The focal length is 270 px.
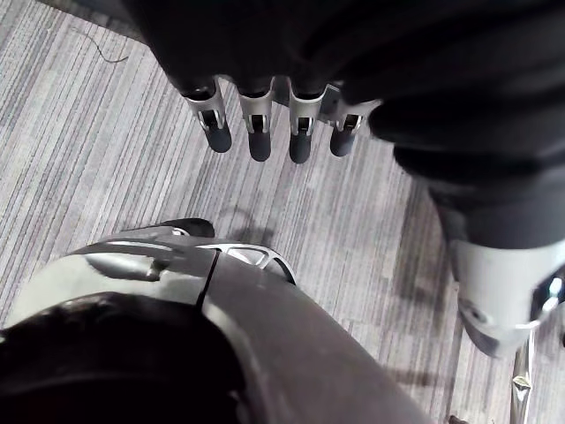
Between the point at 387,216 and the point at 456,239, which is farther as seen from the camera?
the point at 387,216

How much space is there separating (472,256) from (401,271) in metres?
0.60

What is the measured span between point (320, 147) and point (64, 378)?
587mm

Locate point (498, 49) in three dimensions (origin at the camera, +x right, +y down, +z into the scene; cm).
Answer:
(3.6, -2.9, 4.6)

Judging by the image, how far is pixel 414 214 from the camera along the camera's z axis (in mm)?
658

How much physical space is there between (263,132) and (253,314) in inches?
4.02

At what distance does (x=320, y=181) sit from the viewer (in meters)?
0.60

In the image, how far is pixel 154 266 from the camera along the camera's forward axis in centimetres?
12.8

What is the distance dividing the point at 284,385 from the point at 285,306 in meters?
0.04

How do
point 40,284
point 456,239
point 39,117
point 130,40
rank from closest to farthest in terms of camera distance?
point 456,239
point 40,284
point 39,117
point 130,40

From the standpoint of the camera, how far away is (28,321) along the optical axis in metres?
0.10

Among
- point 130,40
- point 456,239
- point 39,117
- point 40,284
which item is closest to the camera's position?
point 456,239

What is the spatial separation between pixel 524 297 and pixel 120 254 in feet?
0.54

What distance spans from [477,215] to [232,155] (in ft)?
1.76

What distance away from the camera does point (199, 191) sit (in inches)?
21.32

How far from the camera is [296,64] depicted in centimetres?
7.3

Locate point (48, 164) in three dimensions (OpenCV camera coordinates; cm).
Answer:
(-43.7, -9.9, 48.3)

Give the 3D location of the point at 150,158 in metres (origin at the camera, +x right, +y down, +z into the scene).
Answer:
(-0.273, -0.119, 0.525)

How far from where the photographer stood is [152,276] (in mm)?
122

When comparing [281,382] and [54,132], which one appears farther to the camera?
[54,132]

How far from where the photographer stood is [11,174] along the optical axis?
467 mm

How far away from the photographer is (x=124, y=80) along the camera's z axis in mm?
523

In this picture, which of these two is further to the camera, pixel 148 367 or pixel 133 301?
pixel 133 301
